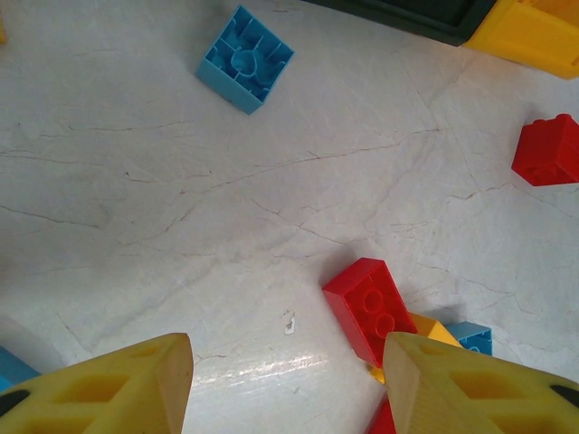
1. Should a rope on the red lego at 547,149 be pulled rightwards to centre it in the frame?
no
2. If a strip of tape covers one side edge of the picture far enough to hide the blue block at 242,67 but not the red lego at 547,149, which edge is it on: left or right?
left
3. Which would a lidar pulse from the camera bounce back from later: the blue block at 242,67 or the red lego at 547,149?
the red lego
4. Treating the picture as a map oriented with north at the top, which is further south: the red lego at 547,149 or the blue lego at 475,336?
the blue lego
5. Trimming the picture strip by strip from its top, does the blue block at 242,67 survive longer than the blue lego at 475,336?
no
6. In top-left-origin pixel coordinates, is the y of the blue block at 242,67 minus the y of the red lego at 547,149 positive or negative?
negative
